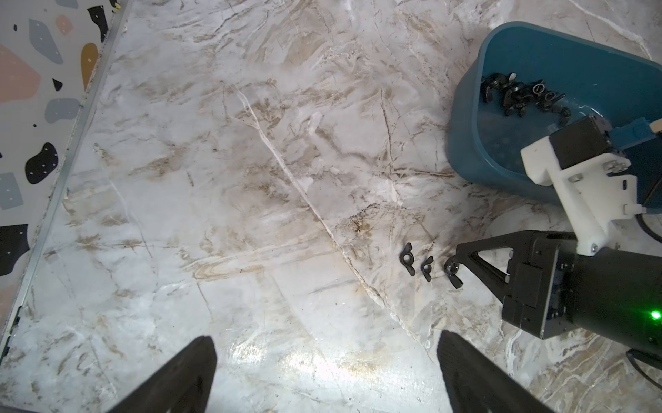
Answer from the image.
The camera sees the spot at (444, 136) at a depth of 297 mm.
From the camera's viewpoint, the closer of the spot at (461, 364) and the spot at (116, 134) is the spot at (461, 364).
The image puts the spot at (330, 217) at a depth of 273 mm.
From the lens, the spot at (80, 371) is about 235 mm away.
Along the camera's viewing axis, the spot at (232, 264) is 258 mm out.
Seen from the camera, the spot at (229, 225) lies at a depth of 263 mm.
